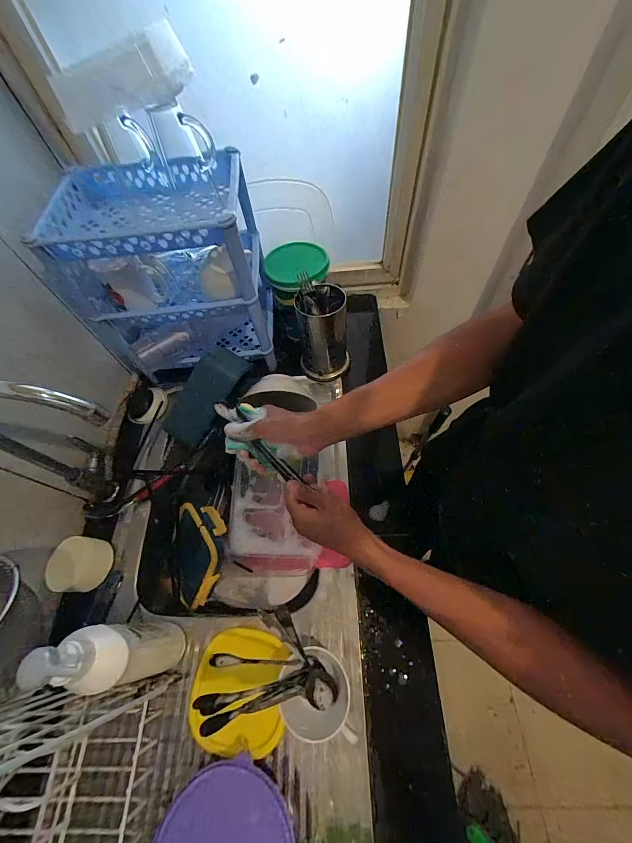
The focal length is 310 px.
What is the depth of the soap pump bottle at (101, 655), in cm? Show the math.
Edges: (16, 685), (184, 631)
True span ~ 20.4 cm
Span in pixels = sqrt((184 - 16)**2 + (685 - 631)**2) = 176 px
Distance from the camera = focal length * true span / span in pixels = 310 * 20.4 / 176 = 35.9 cm
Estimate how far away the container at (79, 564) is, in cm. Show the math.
Edges: (46, 564), (113, 564)
True span ~ 10.8 cm
Span in pixels = 113 - 46 = 67 px
Distance from the camera = focal length * true span / span in pixels = 310 * 10.8 / 67 = 50.0 cm
